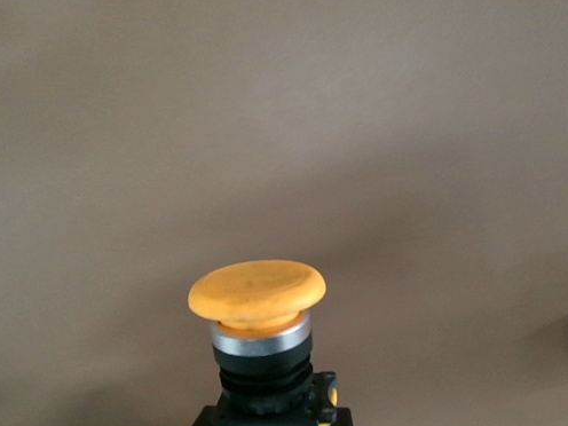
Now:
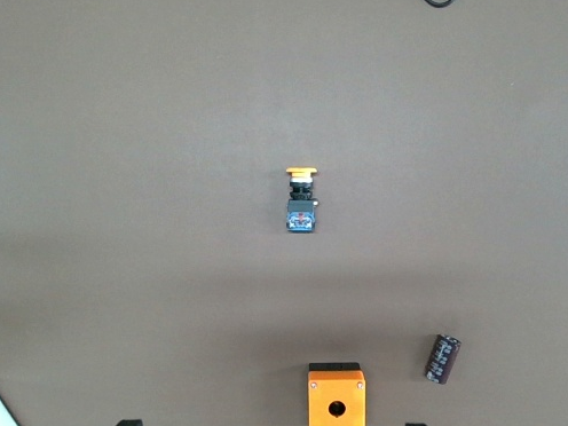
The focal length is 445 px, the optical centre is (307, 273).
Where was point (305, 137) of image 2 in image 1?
[518, 42]
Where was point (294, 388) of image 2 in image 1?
[562, 344]
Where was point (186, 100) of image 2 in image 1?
[357, 48]
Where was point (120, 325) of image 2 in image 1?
[347, 333]
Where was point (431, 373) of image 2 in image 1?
out of view
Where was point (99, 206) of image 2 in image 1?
[288, 211]
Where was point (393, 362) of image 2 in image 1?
out of view
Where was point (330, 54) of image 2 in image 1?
out of view
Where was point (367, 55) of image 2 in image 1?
out of view
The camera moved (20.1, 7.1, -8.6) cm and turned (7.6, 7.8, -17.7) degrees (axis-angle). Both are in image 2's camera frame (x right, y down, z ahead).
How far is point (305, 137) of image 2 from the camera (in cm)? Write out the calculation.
In image 1: (518, 42)
Lens distortion: small
Corrected for the turn = (518, 42) rotated by (-7.6, -7.8, 17.7) degrees = (485, 180)
Shift in x = 485 - 305 = 180 px
Pixels from centre = 485 - 307 = 178 px
Depth = (focal length * move right - pixels from centre * move ahead) / shift = (445 * 20.1 - 178 * (-8.6)) / 180 = (8944.5 - (-1530.8)) / 180 = 10475.3 / 180 = 58.2 cm
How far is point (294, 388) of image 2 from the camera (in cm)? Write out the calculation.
In image 1: (562, 344)
Lens distortion: small
Corrected for the turn = (562, 344) rotated by (-7.6, -7.8, 17.7) degrees = (455, 464)
Shift in x = 455 - 294 = 161 px
Pixels from centre = 455 - 307 = 148 px
Depth = (focal length * move right - pixels from centre * move ahead) / shift = (445 * 20.1 - 148 * (-8.6)) / 161 = (8944.5 - (-1272.8)) / 161 = 10217.3 / 161 = 63.5 cm
